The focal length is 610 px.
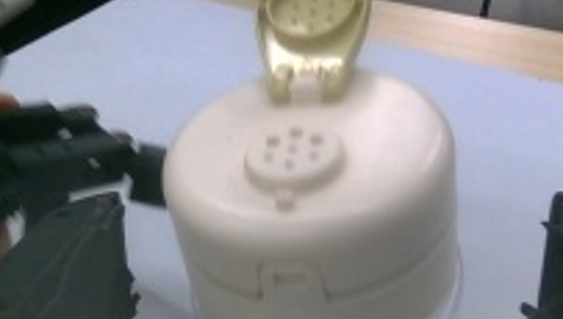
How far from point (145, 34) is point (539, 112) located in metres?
0.312

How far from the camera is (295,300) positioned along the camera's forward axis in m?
0.143

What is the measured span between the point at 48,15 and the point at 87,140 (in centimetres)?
86.7

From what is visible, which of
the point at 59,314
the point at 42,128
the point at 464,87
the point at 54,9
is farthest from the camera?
the point at 54,9

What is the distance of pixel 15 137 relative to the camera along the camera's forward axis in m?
0.216

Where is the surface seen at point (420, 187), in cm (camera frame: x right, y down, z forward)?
(3.2, 0.7, 13.9)

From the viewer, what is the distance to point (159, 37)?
0.491m

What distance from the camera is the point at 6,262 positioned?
77 millimetres

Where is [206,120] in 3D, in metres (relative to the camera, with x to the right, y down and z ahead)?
(-0.021, -0.011, 0.170)

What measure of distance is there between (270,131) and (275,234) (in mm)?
31

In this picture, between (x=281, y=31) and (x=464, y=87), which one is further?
(x=464, y=87)

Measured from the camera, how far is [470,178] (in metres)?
0.304

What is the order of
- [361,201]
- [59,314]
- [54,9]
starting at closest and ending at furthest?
[59,314]
[361,201]
[54,9]

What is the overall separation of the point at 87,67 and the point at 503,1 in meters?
1.613

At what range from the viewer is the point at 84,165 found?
0.725 ft

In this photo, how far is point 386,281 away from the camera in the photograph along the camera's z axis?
14.3 cm

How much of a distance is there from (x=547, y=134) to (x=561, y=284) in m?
0.257

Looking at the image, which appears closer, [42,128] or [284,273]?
[284,273]

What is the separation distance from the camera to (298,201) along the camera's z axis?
0.455ft

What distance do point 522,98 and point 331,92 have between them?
0.753 feet

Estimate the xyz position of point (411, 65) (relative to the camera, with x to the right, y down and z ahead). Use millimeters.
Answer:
(86, -62, 400)

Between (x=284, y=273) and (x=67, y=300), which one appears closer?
(x=67, y=300)

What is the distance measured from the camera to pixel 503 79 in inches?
14.67
